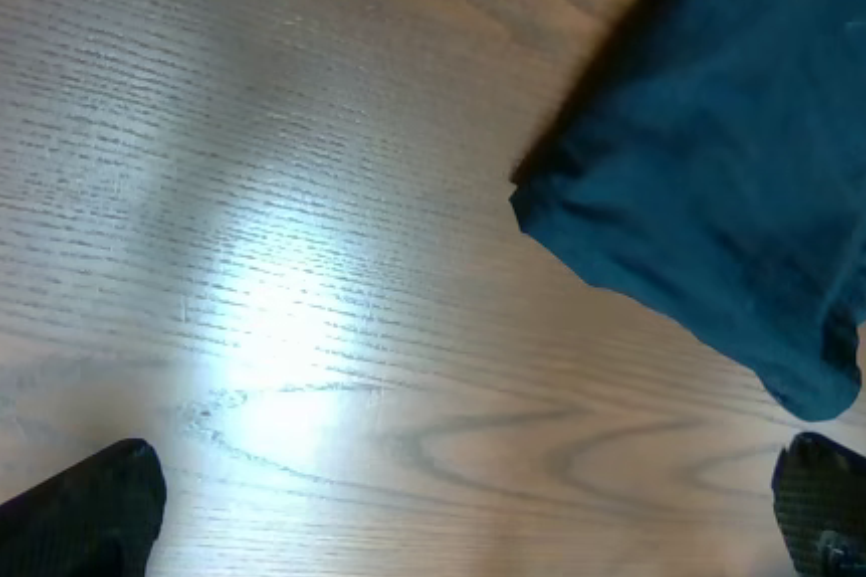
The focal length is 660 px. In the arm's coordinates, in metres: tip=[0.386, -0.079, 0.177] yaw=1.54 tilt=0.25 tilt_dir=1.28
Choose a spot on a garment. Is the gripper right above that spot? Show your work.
Garment: pixel (828, 139)
Spot straight below the gripper: (356, 93)
Error right in the picture: about 0.216 m
Error up in the picture: about -0.032 m
Picture right, in the arm's axes = (cos(yaw), sin(yaw)) = (cos(1.54), sin(1.54)) = (0.031, 1.000)
Picture up, in the arm's axes = (-sin(yaw), cos(yaw)) = (-1.000, 0.031)
Move = error right * picture right + error up * picture up = 0.216 * (0.031, 1.000) + (-0.032) * (-1.000, 0.031) = (0.039, 0.215) m
Target = tip + move = (0.386, -0.079) + (0.039, 0.215) = (0.425, 0.136) m
Length of the move = sqrt(0.039^2 + 0.215^2) = 0.219 m
Lined up (within 0.02 m)? 0.219 >= 0.02, so no
